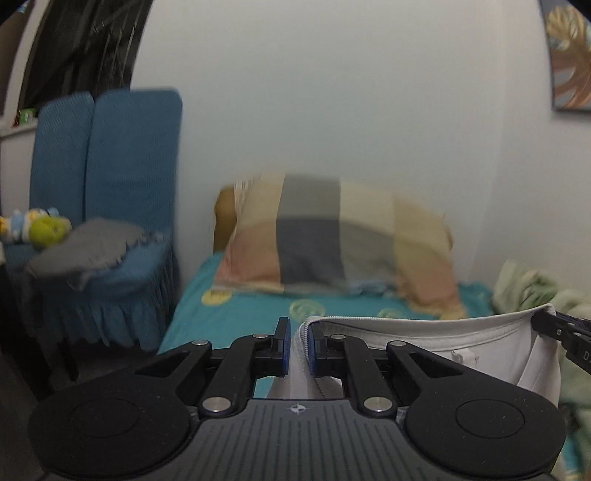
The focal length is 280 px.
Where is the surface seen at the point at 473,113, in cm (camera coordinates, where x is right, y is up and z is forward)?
(71.9, 60.0, 85.1)

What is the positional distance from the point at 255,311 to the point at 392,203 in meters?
0.532

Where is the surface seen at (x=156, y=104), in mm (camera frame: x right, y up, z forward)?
(-496, 538, 764)

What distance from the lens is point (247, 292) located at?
0.597 metres

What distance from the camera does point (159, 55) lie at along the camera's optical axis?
725 millimetres

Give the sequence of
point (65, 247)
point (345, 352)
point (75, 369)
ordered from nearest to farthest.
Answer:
point (345, 352), point (65, 247), point (75, 369)

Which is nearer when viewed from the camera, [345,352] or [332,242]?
[345,352]

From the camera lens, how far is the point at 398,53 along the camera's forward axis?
77.1 centimetres

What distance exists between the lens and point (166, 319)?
2.505ft

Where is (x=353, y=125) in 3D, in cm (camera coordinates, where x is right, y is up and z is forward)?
(19.0, 46.0, 86.4)

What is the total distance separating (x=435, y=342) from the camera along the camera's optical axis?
174 millimetres

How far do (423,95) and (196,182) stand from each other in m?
0.904

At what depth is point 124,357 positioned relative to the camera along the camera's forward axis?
81.3cm

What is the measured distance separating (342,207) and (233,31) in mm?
760

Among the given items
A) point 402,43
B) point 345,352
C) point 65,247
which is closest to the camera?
point 345,352

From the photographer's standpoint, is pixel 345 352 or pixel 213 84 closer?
pixel 345 352

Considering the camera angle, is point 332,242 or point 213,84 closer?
point 332,242

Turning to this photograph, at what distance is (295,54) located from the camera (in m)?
0.770

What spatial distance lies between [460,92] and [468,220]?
54.2cm

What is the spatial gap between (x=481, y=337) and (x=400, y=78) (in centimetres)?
98.5

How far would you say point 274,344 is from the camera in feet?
0.354

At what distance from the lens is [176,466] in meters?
0.037

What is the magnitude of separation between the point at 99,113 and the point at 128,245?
53.5 centimetres
